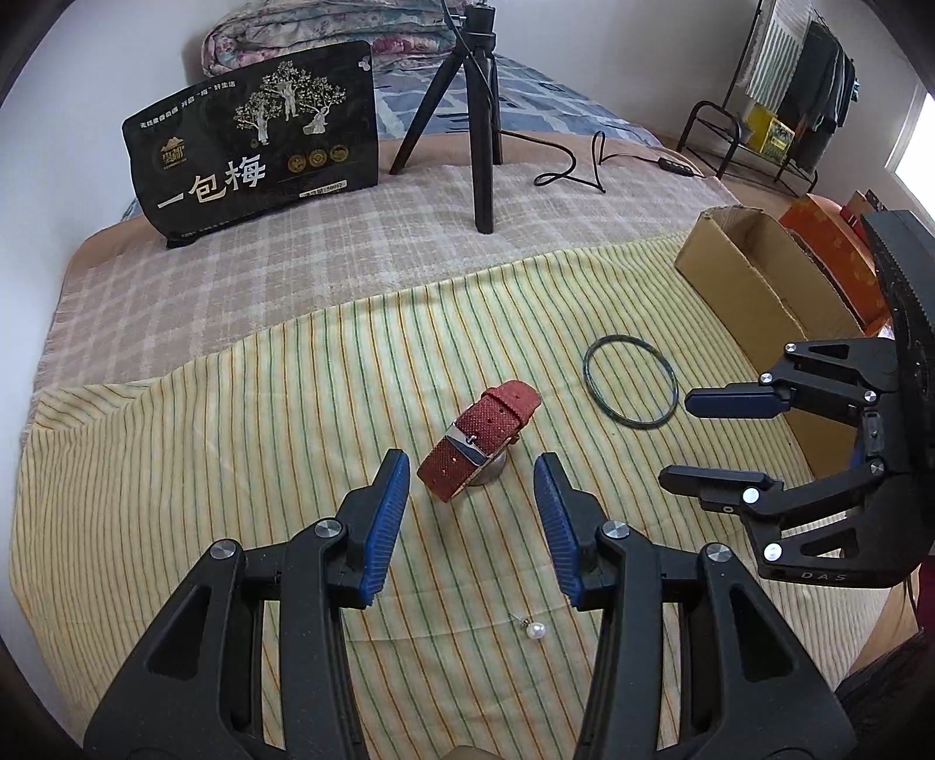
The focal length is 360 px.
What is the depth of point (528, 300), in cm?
23.8
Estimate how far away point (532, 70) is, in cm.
83.9
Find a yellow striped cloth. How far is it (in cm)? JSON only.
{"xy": [248, 444], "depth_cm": 16.4}
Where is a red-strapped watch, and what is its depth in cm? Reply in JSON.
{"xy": [491, 423], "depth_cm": 13.6}
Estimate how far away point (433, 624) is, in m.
0.13
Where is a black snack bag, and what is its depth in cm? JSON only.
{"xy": [258, 138], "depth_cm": 21.9}
